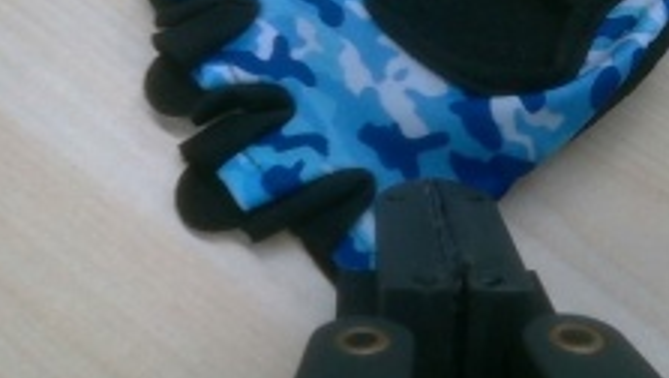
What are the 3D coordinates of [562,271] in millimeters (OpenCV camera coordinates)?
(48, 18, 136)

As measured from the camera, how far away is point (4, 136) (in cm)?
14.5

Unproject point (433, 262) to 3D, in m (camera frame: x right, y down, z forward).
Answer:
(0.012, 0.009, 0.081)

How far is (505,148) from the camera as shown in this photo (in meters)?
0.135

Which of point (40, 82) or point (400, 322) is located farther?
point (40, 82)

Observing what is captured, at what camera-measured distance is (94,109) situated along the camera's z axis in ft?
0.485

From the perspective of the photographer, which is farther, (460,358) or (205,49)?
(205,49)

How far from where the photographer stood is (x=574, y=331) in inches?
2.76

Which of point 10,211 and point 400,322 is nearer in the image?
point 400,322

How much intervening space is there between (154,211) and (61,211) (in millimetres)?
19

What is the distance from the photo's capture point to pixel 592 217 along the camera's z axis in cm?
14.1

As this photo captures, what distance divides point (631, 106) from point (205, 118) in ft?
0.325

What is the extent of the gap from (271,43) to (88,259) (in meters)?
0.060

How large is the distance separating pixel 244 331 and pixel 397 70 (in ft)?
0.210

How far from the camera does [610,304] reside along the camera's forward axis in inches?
5.27

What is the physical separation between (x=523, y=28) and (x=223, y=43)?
2.61 inches

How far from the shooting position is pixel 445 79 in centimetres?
14.1

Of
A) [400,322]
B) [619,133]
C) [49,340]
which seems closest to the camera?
[400,322]

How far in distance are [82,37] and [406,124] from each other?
0.260 feet

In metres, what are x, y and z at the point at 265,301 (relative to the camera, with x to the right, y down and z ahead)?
(-0.014, 0.023, 0.132)

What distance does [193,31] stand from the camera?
0.144 m

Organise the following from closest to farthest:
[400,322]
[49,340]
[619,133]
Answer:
[400,322]
[49,340]
[619,133]

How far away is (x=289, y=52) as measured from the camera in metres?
0.145
